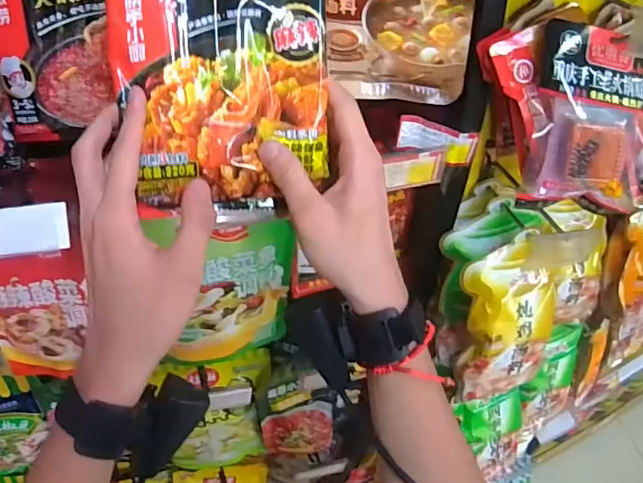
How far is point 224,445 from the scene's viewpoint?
0.819m

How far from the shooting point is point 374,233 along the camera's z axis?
1.119 feet

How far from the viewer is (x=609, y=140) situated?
447 mm

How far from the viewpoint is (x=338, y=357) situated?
377 millimetres

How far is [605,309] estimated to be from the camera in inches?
27.85

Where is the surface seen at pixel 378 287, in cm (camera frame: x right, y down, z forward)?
(3.7, 2.9, 34.2)

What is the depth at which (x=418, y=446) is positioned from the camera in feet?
1.116

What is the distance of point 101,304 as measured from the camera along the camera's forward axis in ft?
0.904

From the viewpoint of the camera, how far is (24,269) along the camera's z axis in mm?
478

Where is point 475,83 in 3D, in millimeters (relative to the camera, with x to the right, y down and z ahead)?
(154, -147, 497)

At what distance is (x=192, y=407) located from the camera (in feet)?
1.026

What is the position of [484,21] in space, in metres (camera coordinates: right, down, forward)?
(0.158, -0.194, 0.453)
